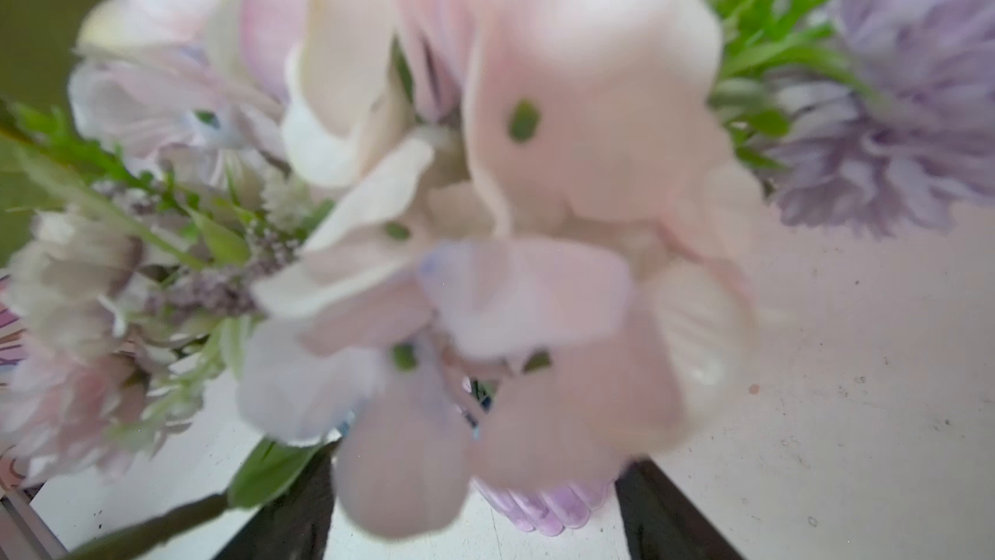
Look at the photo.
For alignment with the thick green stem near (x=118, y=542), is a left correction of the hand required? (yes/no)
yes
